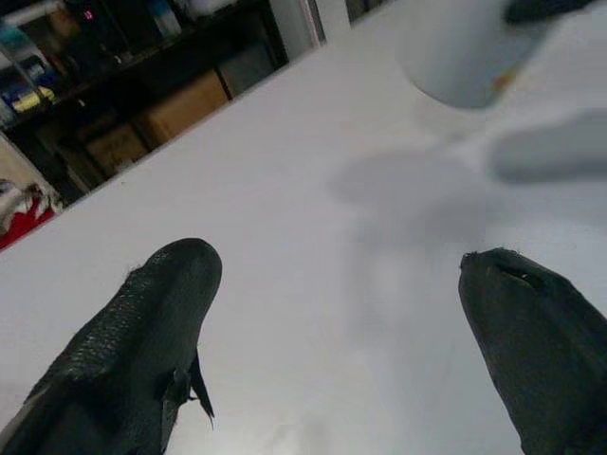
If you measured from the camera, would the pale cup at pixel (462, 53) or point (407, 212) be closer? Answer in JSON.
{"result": "pale cup at pixel (462, 53)"}

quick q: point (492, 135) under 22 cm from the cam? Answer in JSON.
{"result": false}

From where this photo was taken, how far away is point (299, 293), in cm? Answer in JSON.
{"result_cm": 27.2}

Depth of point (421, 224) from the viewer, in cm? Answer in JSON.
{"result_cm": 28.1}

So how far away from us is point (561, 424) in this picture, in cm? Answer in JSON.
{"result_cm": 6.6}

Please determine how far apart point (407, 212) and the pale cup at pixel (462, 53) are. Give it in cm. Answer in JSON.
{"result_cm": 11.9}

